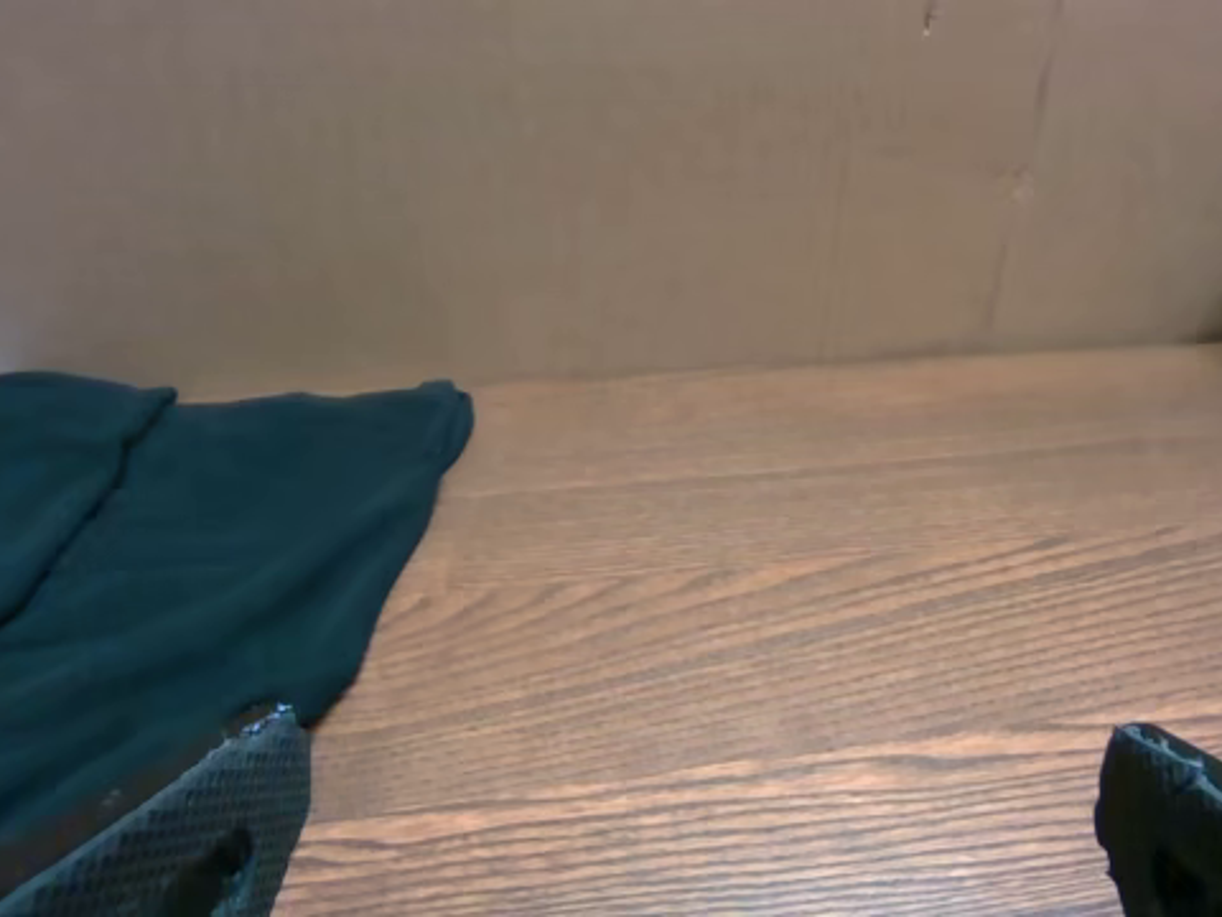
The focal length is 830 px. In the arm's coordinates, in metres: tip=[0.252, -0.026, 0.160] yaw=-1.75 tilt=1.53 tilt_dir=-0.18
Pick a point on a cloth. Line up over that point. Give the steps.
Cloth: pixel (156, 546)
Going straight down, the gripper lands: below the picture
Error right in the picture ≈ -0.262 m
Error up in the picture ≈ 0.257 m
Picture right, in the arm's axes = (cos(yaw), sin(yaw)) = (cos(-1.75), sin(-1.75)) = (-0.178, -0.984)
Picture up, in the arm's axes = (-sin(yaw), cos(yaw)) = (0.984, -0.178)
Move = error right · picture right + error up · picture up = -0.262 · (-0.178, -0.984) + 0.257 · (0.984, -0.178) = (0.300, 0.212) m
Goal = tip + move = (0.252, -0.026) + (0.300, 0.212) = (0.552, 0.186) m
Distance to move = √(0.300² + 0.212²) = 0.367 m
Lined up before the move (within 0.02 m)? 0.367 ≥ 0.02, so no
